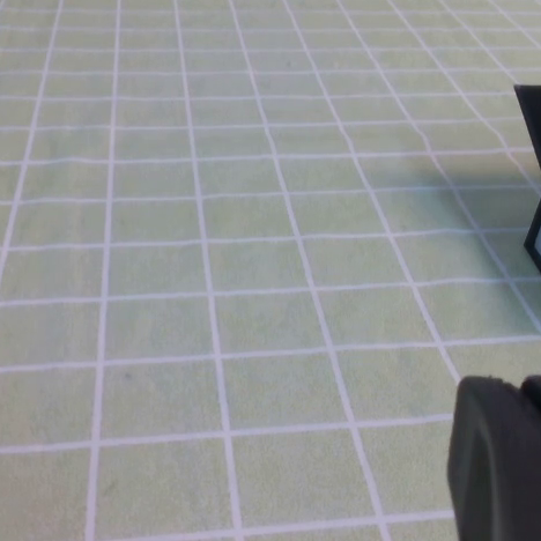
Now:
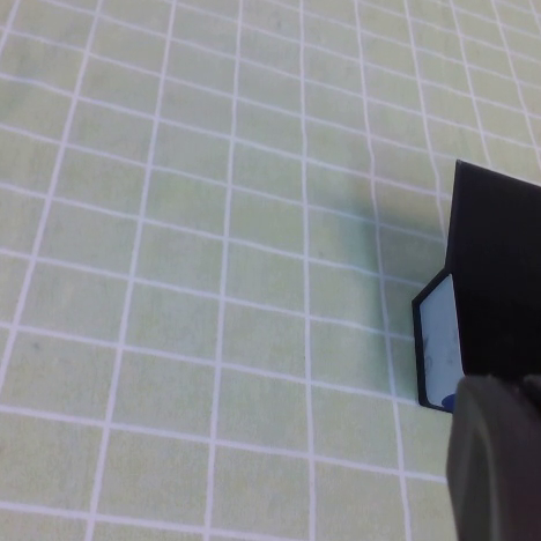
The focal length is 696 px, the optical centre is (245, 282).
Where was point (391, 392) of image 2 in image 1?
[540, 332]
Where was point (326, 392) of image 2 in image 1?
[464, 349]
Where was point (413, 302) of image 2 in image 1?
[525, 244]
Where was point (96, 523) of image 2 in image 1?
[245, 538]
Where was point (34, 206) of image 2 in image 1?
[93, 256]
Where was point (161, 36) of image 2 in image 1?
[179, 99]
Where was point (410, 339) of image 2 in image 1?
[538, 278]
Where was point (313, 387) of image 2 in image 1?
[448, 348]
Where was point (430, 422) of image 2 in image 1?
out of view
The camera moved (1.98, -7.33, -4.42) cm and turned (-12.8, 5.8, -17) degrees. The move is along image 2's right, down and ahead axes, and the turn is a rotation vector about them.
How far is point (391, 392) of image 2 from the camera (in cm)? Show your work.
In image 1: (540, 332)
Lens distortion: small
With the camera's turn undone = (540, 332) rotated by (12.8, -5.8, 17) degrees = (456, 250)
Parallax in y = 250 - 392 = -142 px
Pixels from centre = 250 - 282 = -32 px
Depth = (focal length × move down - pixels from centre × move ahead) / parallax = (696 × (-7.33) - (-32) × (-4.42)) / (-142) = (-5101.68 - 141.44) / (-142) = -5243.12 / (-142) = 36.9 cm
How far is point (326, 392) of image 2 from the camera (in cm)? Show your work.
In image 1: (464, 349)
Lens distortion: small
With the camera's turn undone = (464, 349) rotated by (12.8, -5.8, 17) degrees = (383, 245)
Parallax in y = 245 - 392 = -147 px
Pixels from centre = 245 - 282 = -37 px
Depth = (focal length × move down - pixels from centre × move ahead) / parallax = (696 × (-7.33) - (-37) × (-4.42)) / (-147) = (-5101.68 - 163.54) / (-147) = -5265.22 / (-147) = 35.8 cm
